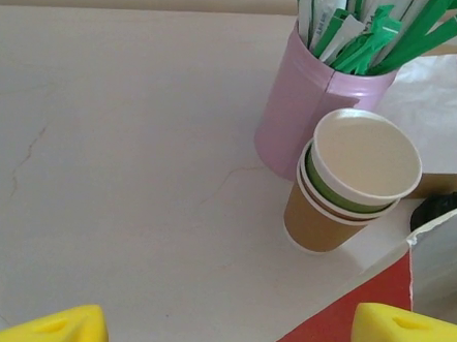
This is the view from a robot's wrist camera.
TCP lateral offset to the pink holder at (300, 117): 6.9 cm right
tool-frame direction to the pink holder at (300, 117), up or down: down
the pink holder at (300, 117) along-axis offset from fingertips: 30.0 cm
